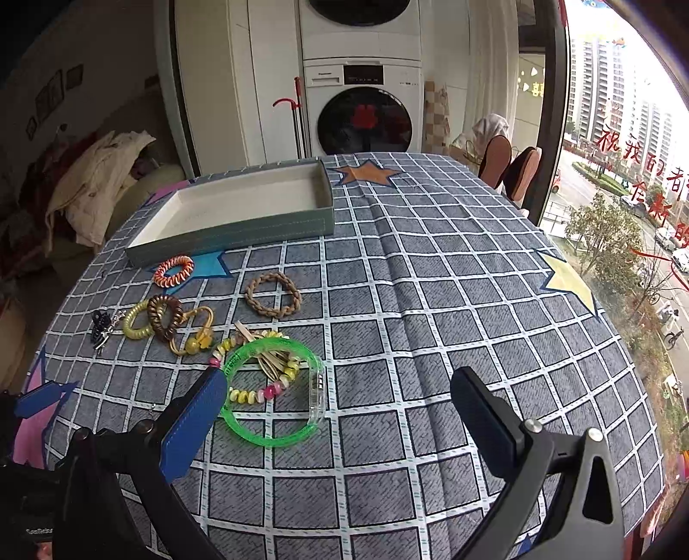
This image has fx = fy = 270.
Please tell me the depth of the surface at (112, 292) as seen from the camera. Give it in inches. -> The camera is 10.4 in from the surface at (112, 292).
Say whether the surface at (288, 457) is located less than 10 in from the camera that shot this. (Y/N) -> Y
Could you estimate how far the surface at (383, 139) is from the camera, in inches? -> Estimated at 47.6 in.
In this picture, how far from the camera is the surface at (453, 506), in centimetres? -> Approximately 10.6 cm.
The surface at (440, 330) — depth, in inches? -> Depth: 8.0 in.
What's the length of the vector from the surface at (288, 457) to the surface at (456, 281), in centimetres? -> Looks like 21.1 cm.
